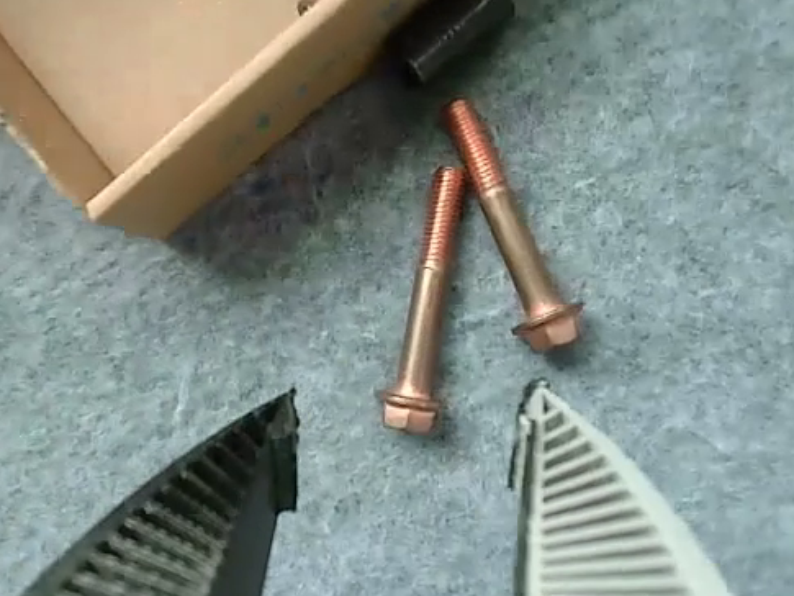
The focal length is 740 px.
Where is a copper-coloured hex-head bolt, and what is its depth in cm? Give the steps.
Location: (554, 321)
Opposite edges: (489, 136), (557, 346)
Apparent span = sqrt((557 - 489)^2 + (346 - 136)^2) = 221 px
Actual span: about 6.2 cm
Depth = focal length * actual span / apparent span = 740 * 6.2 / 221 = 20.8 cm
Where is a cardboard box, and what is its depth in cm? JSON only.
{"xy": [139, 46], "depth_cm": 22.6}
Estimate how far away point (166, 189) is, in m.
0.187
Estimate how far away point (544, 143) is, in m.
0.212
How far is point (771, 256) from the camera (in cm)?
20.3
